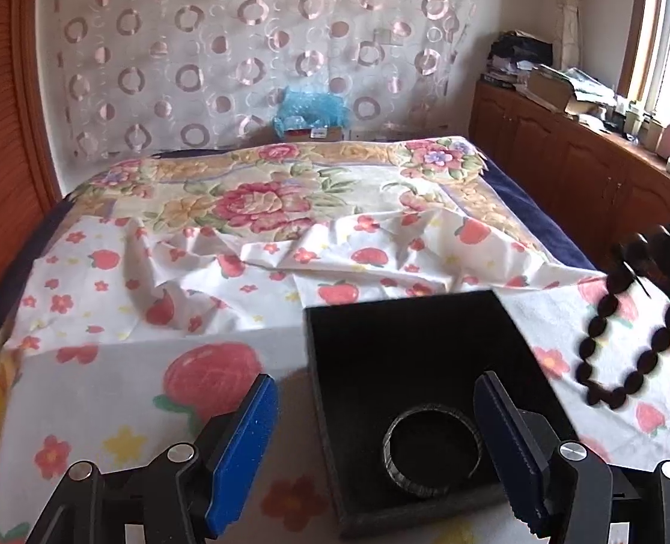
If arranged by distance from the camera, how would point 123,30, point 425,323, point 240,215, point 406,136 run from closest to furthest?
point 425,323
point 240,215
point 123,30
point 406,136

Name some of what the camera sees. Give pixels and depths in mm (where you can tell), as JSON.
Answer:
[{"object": "bangle", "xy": [431, 453]}, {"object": "black box", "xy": [426, 357], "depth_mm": 249}, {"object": "dark bead bracelet", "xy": [627, 332]}]

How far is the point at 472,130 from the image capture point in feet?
6.801

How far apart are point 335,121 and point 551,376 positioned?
182.1cm

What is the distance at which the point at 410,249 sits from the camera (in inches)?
32.03

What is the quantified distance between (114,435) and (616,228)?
1607 millimetres

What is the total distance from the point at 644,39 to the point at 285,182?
6.159 ft

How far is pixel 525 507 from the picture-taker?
0.204 ft

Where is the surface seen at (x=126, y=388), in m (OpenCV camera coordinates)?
(-0.157, 0.083, 0.233)

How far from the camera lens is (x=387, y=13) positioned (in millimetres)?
1588

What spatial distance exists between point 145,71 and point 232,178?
1.067 meters

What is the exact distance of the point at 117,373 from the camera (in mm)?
242

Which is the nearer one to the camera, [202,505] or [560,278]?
[202,505]

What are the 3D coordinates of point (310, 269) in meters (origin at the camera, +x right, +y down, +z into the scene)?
(-0.050, -0.004, 0.768)

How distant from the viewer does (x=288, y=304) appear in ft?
2.255

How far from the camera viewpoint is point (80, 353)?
9.97 inches

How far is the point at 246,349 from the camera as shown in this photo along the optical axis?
267 mm

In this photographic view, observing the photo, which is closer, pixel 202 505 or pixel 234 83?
pixel 202 505
